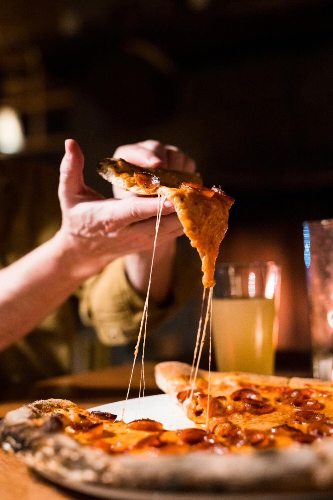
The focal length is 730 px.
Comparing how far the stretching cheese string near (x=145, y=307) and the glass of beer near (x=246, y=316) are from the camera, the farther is the glass of beer.
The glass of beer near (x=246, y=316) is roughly 8 cm across.
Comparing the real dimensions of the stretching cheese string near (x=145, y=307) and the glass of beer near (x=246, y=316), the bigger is the stretching cheese string.
